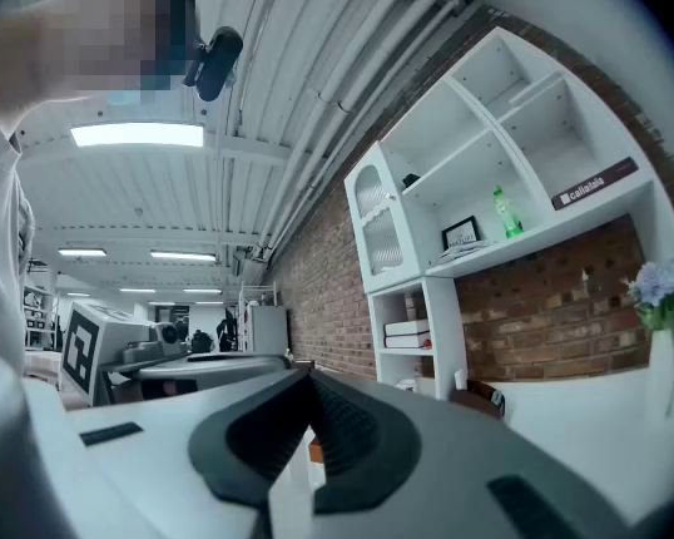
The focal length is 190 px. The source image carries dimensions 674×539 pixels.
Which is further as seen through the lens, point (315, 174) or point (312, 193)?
point (312, 193)

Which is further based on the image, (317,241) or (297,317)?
(297,317)

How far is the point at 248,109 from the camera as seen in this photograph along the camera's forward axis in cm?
126.9

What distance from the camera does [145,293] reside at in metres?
3.199

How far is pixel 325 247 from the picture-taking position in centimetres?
187.9

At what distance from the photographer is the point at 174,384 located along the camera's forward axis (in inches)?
3.29

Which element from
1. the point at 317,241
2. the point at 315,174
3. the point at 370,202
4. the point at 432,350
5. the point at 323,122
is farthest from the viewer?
the point at 317,241

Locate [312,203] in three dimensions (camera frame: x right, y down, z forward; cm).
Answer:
(-28.2, -79.3, 220.3)

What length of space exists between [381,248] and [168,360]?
77.0 centimetres

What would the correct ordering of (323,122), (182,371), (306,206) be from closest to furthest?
1. (182,371)
2. (323,122)
3. (306,206)

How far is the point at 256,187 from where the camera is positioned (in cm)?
218.2

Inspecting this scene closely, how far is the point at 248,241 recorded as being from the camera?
314.5cm

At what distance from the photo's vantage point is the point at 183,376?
0.283 ft

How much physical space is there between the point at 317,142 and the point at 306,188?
487mm

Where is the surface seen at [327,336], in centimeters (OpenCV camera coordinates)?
(-8.2, 64.2, 174.6)

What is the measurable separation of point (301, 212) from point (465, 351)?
89.53 inches

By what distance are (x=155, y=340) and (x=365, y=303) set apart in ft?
4.194

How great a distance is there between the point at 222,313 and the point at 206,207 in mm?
2736

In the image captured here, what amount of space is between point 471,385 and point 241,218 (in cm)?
318.5

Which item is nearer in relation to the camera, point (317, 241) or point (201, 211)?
point (317, 241)

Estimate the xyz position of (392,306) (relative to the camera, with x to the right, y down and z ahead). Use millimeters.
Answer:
(264, 171, 873)

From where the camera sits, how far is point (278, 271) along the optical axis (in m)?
3.315

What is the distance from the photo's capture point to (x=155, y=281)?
10.899 feet
